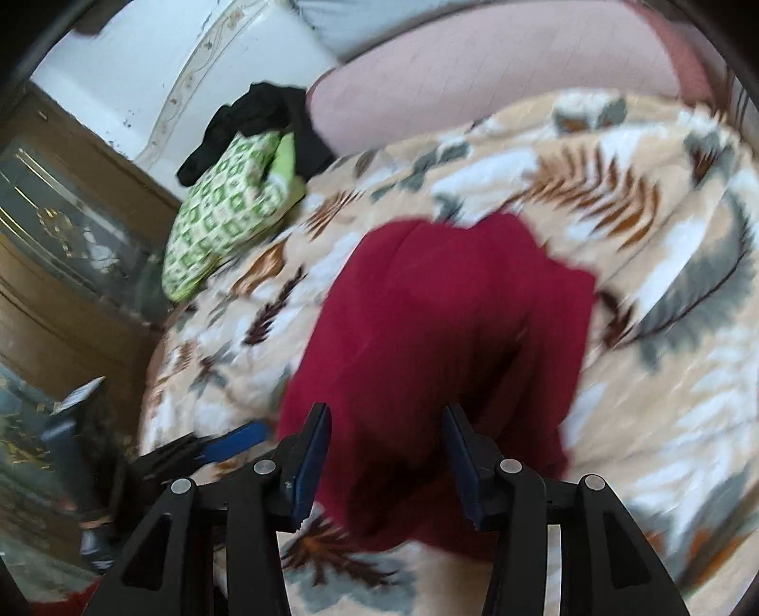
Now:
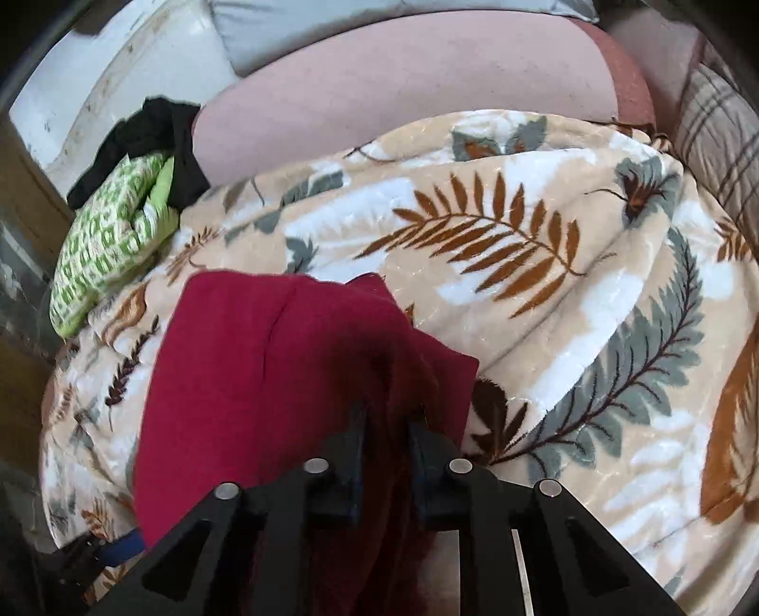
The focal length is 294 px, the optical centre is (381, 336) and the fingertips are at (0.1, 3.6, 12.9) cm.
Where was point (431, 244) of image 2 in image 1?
[554, 200]
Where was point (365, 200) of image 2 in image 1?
[497, 165]
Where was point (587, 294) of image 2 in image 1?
[666, 235]
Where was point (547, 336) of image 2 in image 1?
[642, 261]
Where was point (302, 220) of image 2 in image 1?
[445, 181]
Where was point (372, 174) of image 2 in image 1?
[492, 145]
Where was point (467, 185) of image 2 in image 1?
[574, 155]
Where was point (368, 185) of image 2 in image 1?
[497, 154]
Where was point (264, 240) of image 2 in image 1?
[410, 198]
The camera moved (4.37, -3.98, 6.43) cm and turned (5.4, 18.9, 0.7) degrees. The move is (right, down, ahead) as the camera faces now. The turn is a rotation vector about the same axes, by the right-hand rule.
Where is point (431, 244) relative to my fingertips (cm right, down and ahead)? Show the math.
In image 1: (554, 200)
Lens distortion: too large to triangulate
Estimated depth ≈ 21.5 cm
Right of the camera ≈ 3.8 cm
Down from the camera ≈ -7.0 cm
Offset = (right, down, depth) − fingertips = (3.8, -7.0, 21.5) − (0.1, 3.6, 12.9) = (3.7, -10.6, 8.6) cm
Is that point where the fingertips would close? no
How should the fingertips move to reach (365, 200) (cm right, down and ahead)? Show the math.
In image 1: (497, 165)
Lens distortion: too large to triangulate
Estimated depth ≈ 23.8 cm
Right of the camera ≈ -1.5 cm
Down from the camera ≈ -12.0 cm
Offset = (right, down, depth) − fingertips = (-1.5, -12.0, 23.8) − (0.1, 3.6, 12.9) = (-1.6, -15.6, 10.9) cm
Is that point where the fingertips would close? no
